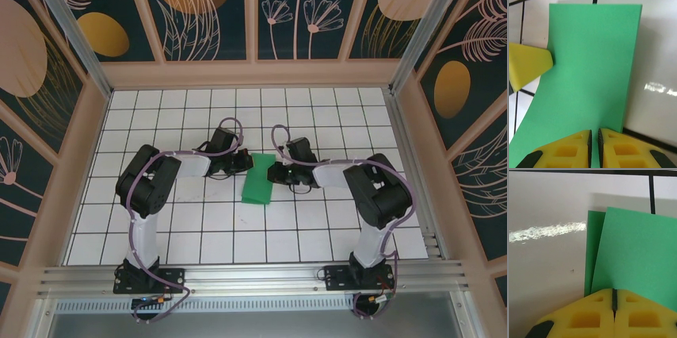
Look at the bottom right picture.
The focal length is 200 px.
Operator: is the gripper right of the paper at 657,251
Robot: No
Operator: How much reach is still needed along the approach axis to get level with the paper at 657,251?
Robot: 2.1 cm
